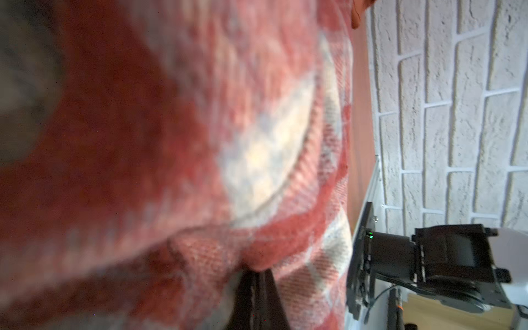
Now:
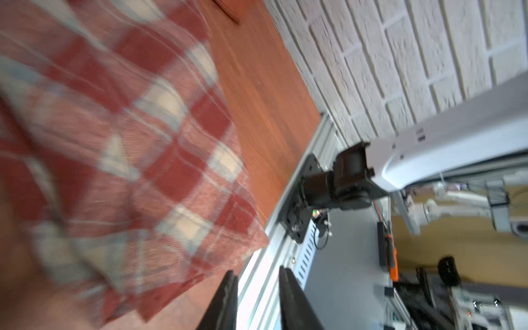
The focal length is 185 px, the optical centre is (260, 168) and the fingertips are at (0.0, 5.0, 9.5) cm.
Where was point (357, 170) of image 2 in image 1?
[470, 261]
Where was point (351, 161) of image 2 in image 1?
[458, 245]
